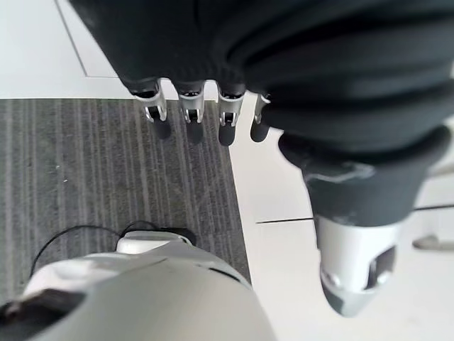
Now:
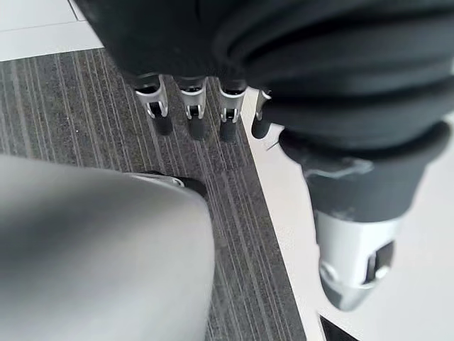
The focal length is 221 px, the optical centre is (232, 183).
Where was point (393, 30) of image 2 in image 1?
on the gripper
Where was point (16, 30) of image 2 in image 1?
[19, 76]
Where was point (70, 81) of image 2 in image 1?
[68, 128]
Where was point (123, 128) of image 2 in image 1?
[115, 181]
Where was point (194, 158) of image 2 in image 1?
[183, 219]
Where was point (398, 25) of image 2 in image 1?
on the gripper
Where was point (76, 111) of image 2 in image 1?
[68, 159]
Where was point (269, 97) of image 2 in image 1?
on the gripper
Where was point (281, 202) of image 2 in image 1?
[265, 280]
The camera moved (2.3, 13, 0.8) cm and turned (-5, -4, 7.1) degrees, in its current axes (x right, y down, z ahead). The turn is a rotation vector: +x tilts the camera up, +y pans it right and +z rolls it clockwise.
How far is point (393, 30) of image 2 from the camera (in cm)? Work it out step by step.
Match in image 1: it moves with the camera, so can't triangulate
Depth ≈ 3.8 cm
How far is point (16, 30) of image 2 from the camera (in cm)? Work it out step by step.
Match in image 1: (19, 76)
Lens distortion: too large to triangulate
Depth ≈ 51.1 cm
